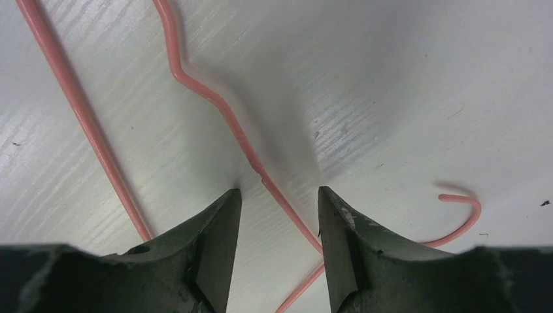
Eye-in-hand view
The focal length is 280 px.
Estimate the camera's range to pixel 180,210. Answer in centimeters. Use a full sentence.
Seen from the camera, pixel 180,210 lies at a depth of 15.1 centimetres.
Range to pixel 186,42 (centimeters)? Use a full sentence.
Relative to the camera, pixel 186,42 sits at a depth of 10.3 centimetres.
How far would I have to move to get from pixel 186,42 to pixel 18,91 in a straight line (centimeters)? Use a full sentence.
Measured point to point, pixel 186,42 and pixel 18,91 are 6.6 centimetres apart.
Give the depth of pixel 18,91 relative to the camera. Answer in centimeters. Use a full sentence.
From where the picture was taken, pixel 18,91 is about 10.6 centimetres away.
